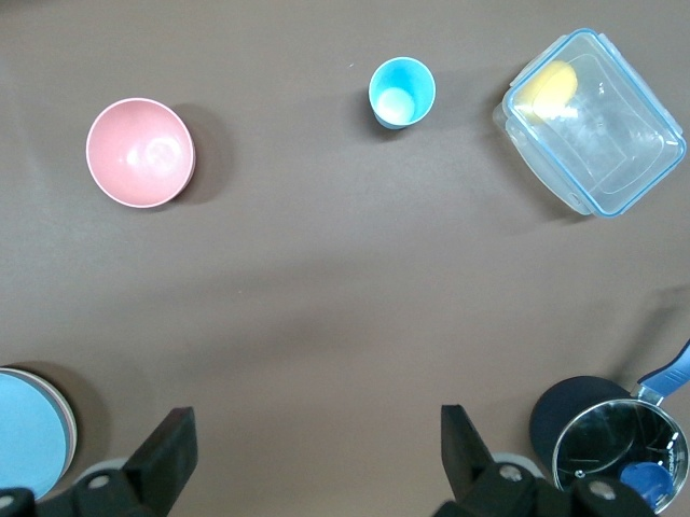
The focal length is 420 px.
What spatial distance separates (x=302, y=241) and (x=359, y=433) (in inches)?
11.64

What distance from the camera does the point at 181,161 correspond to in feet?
1.850

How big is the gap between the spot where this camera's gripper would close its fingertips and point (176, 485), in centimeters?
5.6

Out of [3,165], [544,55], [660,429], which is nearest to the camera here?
[544,55]

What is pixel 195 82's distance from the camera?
558mm

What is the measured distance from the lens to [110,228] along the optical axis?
58.6 cm

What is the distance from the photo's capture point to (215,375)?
0.610 metres

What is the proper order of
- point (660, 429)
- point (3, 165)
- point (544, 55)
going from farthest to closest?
1. point (3, 165)
2. point (660, 429)
3. point (544, 55)

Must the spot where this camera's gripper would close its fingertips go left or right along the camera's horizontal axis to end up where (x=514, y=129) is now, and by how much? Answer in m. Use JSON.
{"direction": "right", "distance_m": 0.213}

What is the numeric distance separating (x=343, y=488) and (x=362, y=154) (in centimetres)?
49.4

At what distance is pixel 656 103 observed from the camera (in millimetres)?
481

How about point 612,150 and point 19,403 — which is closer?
point 612,150

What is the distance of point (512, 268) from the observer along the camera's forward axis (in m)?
0.580

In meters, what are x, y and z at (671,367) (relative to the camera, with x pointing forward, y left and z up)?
(0.505, -0.395, -0.132)

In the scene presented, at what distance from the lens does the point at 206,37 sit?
1.806 ft

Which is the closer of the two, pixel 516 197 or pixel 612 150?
pixel 612 150

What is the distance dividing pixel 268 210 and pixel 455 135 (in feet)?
0.896

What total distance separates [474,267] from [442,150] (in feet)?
0.549

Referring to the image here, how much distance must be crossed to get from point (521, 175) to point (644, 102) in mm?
154

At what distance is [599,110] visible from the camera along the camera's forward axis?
19.73 inches

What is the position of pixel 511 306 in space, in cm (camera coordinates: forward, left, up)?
(58.7, -23.1, -6.5)

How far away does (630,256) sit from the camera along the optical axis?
0.574 meters

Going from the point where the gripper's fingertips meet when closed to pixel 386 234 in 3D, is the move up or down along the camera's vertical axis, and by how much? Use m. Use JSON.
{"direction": "up", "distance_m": 0.096}

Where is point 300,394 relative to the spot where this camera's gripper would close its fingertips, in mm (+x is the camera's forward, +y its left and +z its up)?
(446, 59, -137)

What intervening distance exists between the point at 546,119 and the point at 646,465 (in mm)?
462

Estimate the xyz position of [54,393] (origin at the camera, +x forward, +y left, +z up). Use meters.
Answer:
(0.587, 0.417, -0.190)
